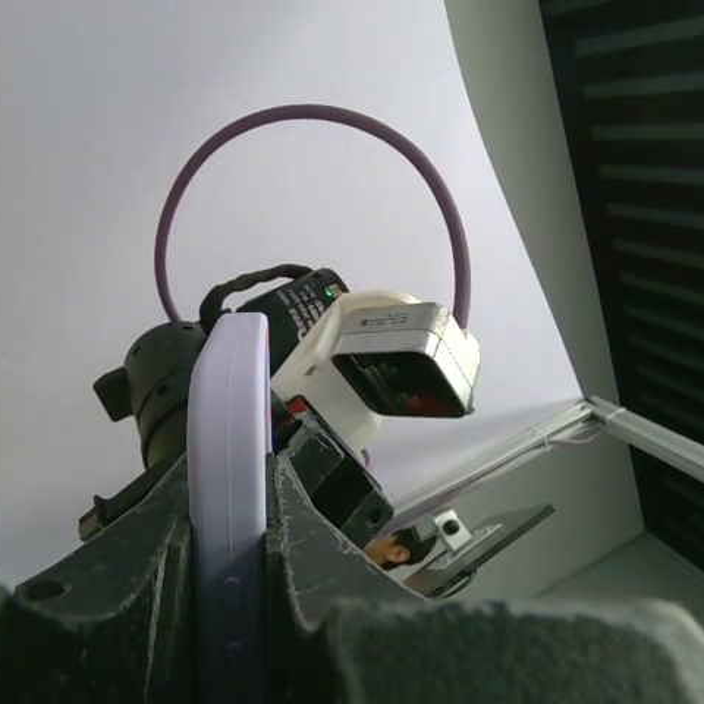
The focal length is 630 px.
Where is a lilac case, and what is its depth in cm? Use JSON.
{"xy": [226, 414], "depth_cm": 10.3}
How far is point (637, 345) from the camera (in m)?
2.676
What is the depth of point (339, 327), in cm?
24.5
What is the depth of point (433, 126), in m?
0.865
